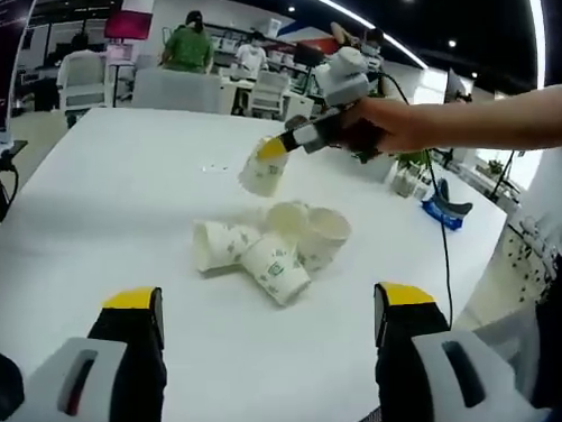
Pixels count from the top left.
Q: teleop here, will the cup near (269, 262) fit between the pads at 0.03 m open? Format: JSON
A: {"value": false}
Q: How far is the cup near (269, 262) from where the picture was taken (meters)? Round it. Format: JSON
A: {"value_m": 0.30}
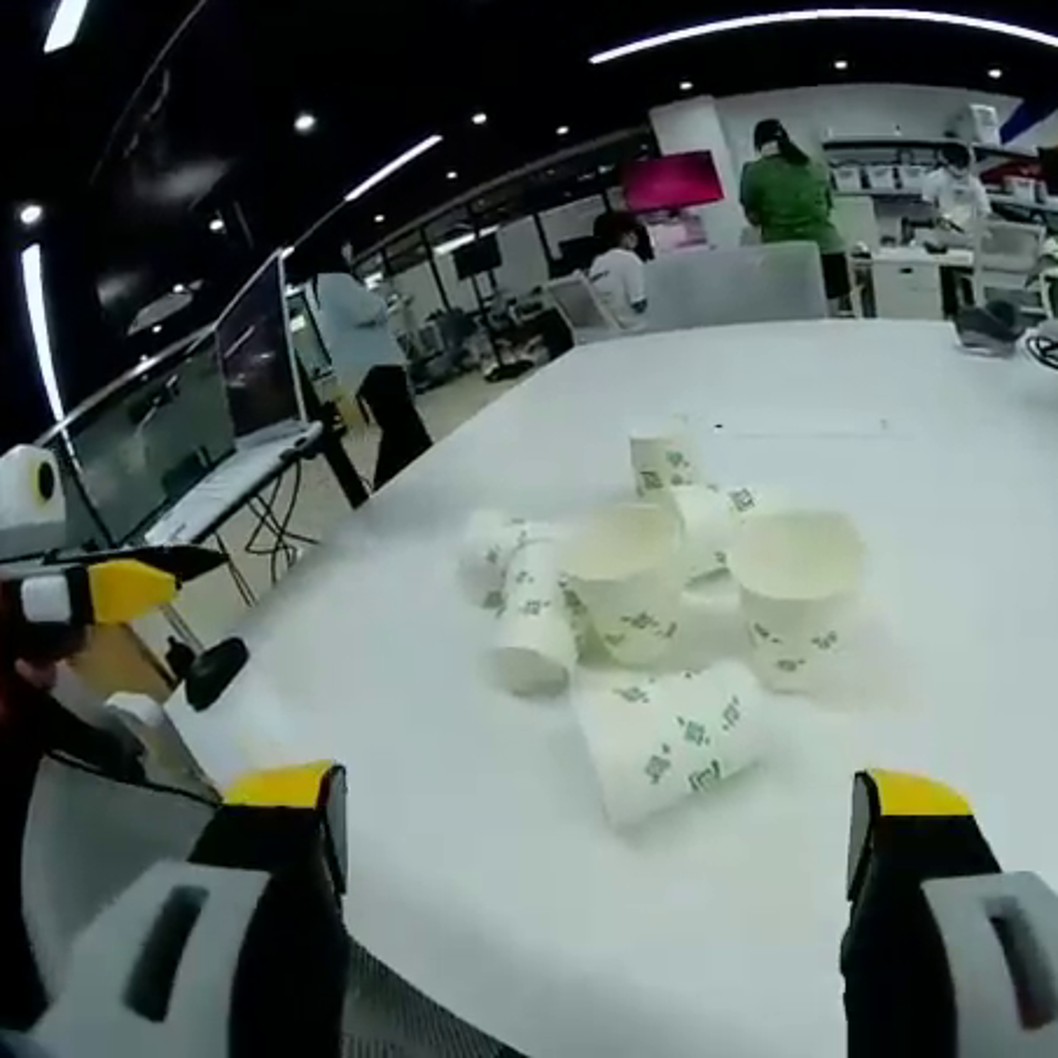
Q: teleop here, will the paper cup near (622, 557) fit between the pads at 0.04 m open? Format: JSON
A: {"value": false}
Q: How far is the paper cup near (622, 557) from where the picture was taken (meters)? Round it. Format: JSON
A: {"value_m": 0.27}
